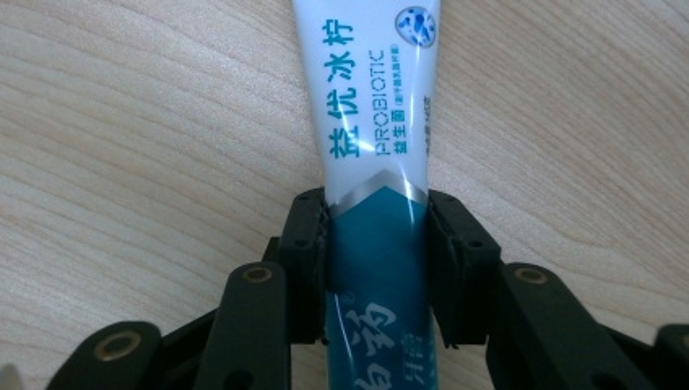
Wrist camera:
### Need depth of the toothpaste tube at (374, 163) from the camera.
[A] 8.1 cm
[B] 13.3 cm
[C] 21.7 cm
A

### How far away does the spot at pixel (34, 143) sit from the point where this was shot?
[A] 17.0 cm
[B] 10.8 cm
B

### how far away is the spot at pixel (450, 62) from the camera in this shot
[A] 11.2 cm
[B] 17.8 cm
A

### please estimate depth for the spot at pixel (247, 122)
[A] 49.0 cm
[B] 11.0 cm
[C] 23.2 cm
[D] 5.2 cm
B

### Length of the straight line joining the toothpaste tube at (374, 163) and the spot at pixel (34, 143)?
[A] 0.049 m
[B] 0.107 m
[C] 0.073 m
B

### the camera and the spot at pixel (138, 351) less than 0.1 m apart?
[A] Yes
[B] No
A

